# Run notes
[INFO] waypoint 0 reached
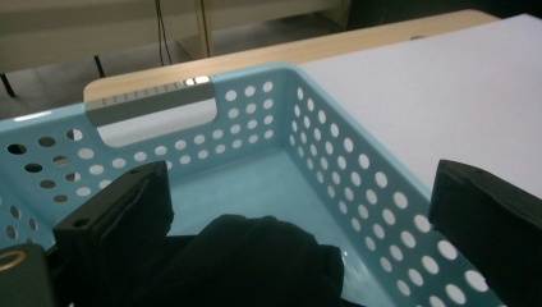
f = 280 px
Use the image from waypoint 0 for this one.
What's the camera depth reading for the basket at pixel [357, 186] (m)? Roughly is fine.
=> ~0.17 m
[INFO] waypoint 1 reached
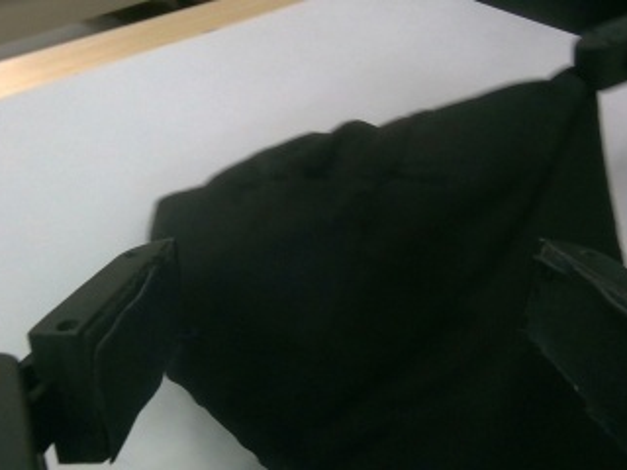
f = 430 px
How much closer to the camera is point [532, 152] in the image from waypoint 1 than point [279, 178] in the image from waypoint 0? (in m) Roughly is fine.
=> 0.05 m
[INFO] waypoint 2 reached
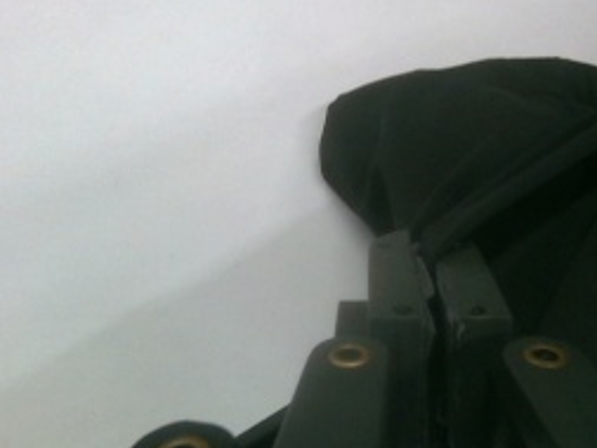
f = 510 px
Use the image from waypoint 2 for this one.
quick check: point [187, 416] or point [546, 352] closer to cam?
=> point [546, 352]
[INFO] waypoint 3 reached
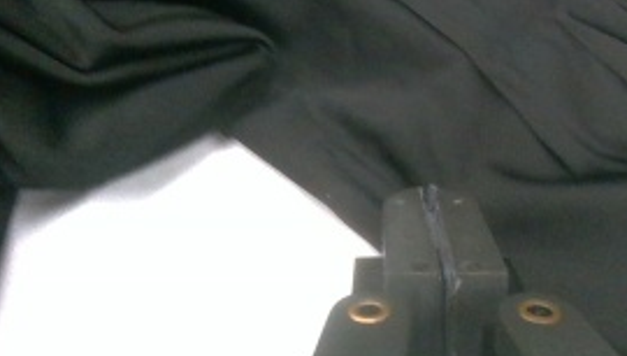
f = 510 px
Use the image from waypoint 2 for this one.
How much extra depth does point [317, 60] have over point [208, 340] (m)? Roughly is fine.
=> ~0.09 m
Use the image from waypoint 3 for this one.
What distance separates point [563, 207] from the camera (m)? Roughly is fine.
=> ~0.13 m
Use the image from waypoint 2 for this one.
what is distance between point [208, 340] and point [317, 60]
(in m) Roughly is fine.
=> ~0.15 m
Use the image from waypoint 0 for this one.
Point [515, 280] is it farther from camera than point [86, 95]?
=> no
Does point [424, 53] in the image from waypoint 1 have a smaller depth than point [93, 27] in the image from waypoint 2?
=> no
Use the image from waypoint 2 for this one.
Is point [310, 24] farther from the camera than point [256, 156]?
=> yes
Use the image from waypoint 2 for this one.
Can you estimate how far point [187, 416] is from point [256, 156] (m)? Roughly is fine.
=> ~0.10 m
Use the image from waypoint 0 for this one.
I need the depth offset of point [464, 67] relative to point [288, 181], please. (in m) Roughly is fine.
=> ~0.16 m
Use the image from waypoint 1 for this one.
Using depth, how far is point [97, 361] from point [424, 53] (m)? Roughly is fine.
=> ~0.38 m
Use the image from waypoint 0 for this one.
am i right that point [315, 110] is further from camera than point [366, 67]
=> no
